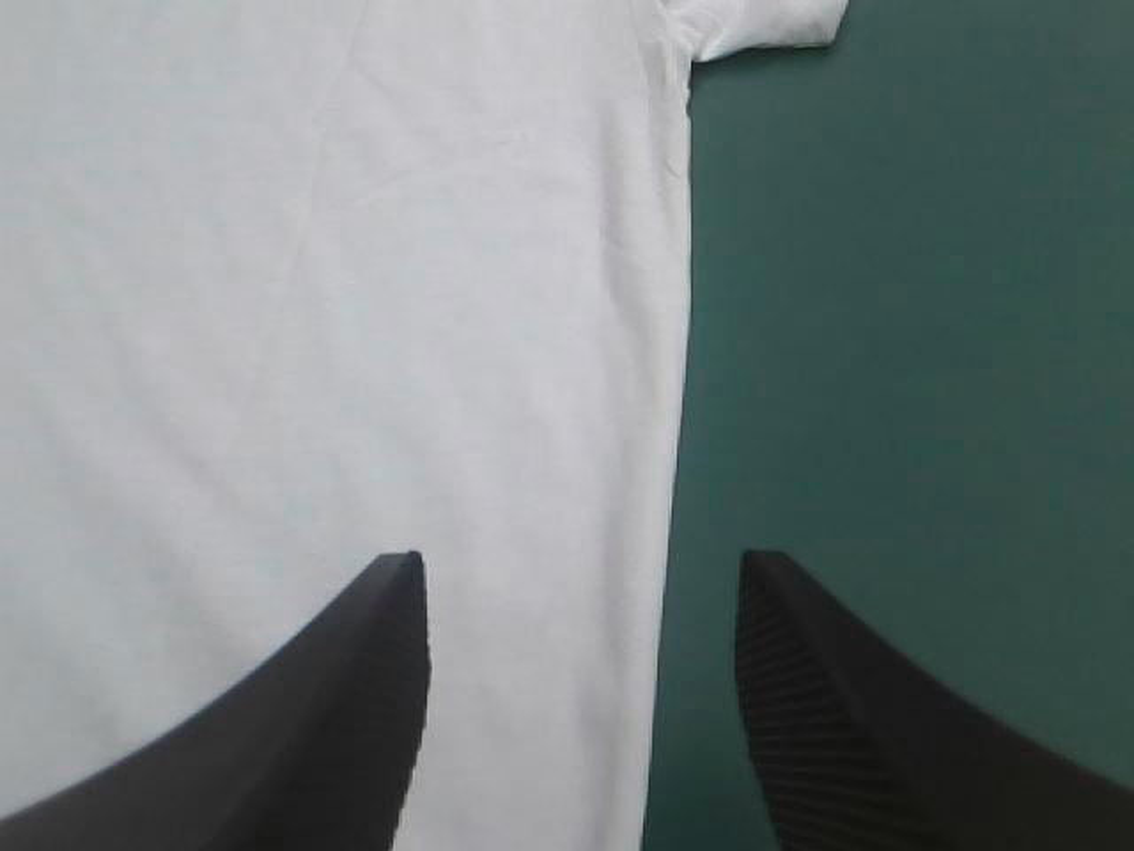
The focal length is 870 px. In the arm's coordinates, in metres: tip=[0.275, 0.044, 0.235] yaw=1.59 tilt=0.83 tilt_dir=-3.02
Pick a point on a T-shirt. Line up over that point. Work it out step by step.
T-shirt: pixel (321, 302)
Going straight down, the gripper lands at: (618, 724)
Error right in the image ~ -0.111 m
Error up in the image ~ 0.149 m
Image right, in the arm's axes = (cos(yaw), sin(yaw)) = (cos(1.59), sin(1.59)) = (-0.019, 1.000)
Image up, in the arm's axes = (-sin(yaw), cos(yaw)) = (-1.000, -0.019)
Move = error right * image right + error up * image up = -0.111 * (-0.019, 1.000) + 0.149 * (-1.000, -0.019) = (-0.147, -0.114) m
New position = tip + move = (0.275, 0.044) + (-0.147, -0.114) = (0.128, -0.070) m
Length of the move = sqrt((-0.147)**2 + (-0.114)**2) = 0.186 m
Already lined up (within 0.02 m)? 0.186 >= 0.02, so no
